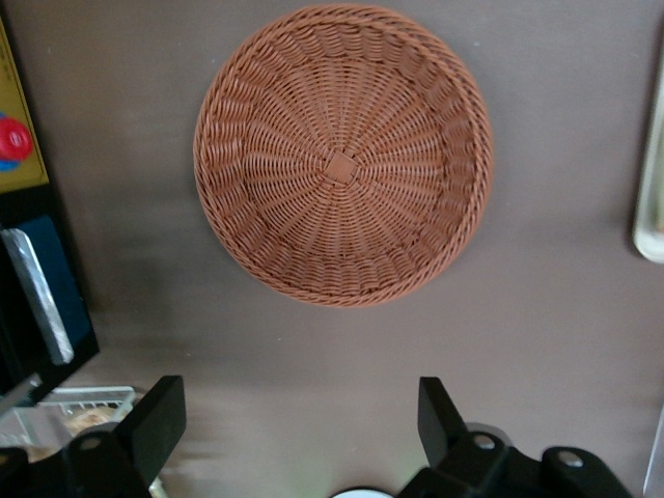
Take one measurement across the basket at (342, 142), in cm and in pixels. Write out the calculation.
Physical span: about 28.9 cm
Edge pixels: (194, 155), (491, 155)
Apparent span = 491 - 194 = 297 px
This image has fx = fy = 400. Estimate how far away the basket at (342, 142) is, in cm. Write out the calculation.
Distance = focal length * physical span / apparent span = 400 * 28.9 / 297 = 38.9 cm
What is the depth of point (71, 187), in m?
0.488
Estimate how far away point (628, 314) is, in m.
0.478
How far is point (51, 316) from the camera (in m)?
0.443
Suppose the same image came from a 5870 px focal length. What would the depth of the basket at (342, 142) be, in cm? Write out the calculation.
Distance = focal length * physical span / apparent span = 5870 * 28.9 / 297 = 571.2 cm
